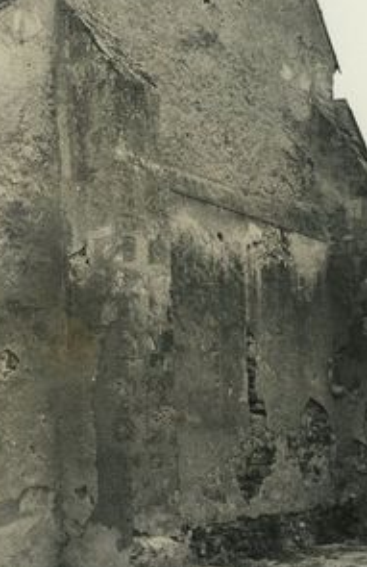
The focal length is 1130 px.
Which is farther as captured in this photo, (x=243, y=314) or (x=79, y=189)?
(x=243, y=314)

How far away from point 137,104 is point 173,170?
7.01 feet

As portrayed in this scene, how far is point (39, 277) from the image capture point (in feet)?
34.8

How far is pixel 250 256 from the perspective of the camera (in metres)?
14.7

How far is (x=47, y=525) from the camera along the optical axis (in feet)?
34.5

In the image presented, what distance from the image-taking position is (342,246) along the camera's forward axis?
53.8ft

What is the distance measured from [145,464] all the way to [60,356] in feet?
4.22

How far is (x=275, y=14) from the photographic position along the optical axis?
16.0 metres

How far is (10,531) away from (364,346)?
23.6 feet

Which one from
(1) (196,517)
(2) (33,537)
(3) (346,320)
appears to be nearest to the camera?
(2) (33,537)

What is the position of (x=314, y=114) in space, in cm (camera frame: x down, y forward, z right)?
(-250, 1665, 193)

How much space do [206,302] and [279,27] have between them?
15.4ft

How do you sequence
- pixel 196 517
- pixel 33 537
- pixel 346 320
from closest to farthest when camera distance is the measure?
pixel 33 537
pixel 196 517
pixel 346 320

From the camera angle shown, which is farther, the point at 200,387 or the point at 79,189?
the point at 200,387

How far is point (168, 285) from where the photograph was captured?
11.5m

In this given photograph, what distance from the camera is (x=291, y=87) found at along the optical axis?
53.2 feet

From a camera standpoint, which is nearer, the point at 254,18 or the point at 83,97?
the point at 83,97

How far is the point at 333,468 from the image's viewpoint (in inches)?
624

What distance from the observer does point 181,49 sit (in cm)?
1378

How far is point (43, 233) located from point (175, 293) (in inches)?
111

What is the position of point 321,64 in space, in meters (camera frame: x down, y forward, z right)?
(-3.33, 17.13, 2.11)

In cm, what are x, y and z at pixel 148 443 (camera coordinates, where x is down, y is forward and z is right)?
(151, 1087, -33)

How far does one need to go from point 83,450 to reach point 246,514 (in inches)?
161
